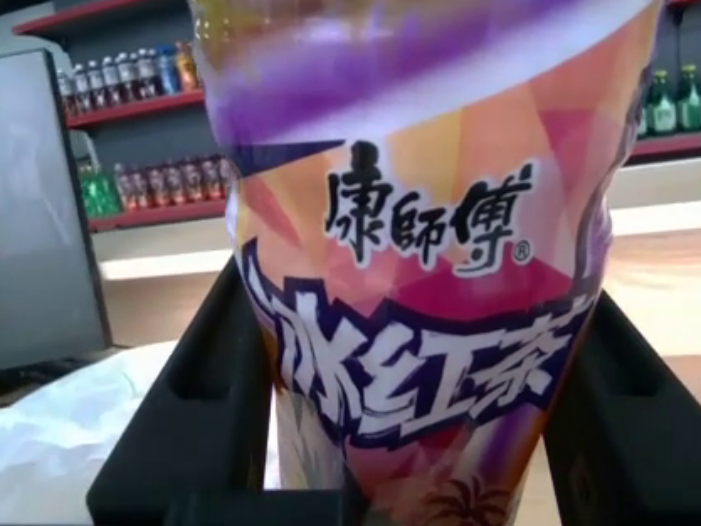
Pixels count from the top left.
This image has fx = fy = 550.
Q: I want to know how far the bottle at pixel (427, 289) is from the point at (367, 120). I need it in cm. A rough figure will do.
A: 2 centimetres
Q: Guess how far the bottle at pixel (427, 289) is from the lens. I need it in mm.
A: 68 millimetres
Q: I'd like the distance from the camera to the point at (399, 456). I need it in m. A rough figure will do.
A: 0.08 metres
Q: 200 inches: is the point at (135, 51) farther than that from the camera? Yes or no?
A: No
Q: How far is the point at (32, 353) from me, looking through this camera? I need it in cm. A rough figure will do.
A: 53 centimetres
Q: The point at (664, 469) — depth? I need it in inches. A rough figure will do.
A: 3 inches
